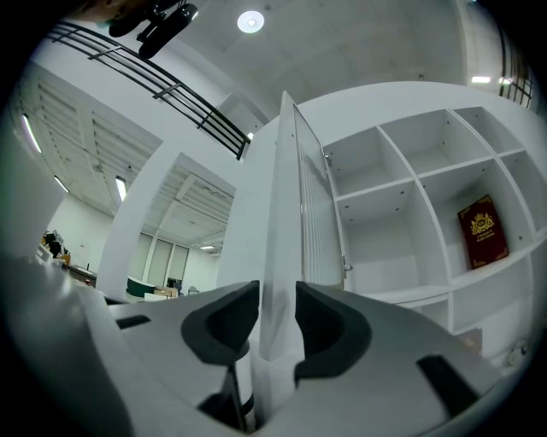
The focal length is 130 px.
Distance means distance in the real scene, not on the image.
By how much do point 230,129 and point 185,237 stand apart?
14.596 ft

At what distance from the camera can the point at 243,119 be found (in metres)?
3.373

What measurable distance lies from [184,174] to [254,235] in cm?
154.2

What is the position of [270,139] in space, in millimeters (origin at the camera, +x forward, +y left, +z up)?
(1665, 67, 1111)

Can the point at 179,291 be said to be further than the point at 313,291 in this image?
Yes

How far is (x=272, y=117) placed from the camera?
3.369m

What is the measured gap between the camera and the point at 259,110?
9.772 feet

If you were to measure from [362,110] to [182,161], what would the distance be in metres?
1.906

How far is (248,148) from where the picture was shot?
2.288m

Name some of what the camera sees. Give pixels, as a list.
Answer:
- door (286,213)

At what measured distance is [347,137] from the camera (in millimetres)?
495

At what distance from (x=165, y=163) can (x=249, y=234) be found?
3.482 ft

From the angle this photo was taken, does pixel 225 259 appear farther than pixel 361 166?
Yes

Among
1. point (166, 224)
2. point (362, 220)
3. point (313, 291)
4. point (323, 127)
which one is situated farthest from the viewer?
point (166, 224)

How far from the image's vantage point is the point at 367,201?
39.6cm

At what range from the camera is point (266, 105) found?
10.636 ft

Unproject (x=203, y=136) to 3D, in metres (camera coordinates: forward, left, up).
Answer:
(1.381, 0.921, 1.044)

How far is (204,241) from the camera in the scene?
4.995 metres
